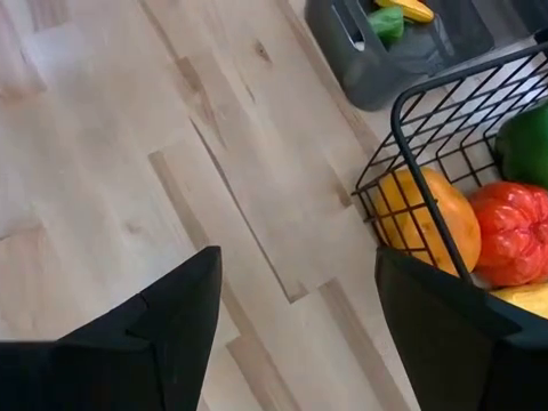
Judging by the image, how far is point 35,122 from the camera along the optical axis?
279mm

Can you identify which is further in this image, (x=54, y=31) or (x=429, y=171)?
(x=54, y=31)

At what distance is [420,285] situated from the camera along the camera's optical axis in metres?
0.082

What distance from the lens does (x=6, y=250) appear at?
25.9 cm

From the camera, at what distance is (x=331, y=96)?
12.96 inches

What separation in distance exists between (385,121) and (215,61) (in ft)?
0.522

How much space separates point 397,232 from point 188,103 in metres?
0.193

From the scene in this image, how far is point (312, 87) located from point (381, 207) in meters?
0.126

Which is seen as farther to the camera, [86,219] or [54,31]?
[54,31]

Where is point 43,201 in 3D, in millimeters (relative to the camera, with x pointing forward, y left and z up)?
(270, 169, 3)

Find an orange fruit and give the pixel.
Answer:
(426, 219)

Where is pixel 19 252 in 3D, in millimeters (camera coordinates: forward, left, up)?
(260, 180, -34)

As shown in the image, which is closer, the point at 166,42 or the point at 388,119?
the point at 166,42

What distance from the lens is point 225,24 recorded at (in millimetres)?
323

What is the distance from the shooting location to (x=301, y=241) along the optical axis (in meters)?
0.300

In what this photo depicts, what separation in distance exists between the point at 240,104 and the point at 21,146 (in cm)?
17.0

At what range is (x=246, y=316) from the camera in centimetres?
28.1

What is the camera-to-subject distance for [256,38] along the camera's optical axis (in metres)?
0.326
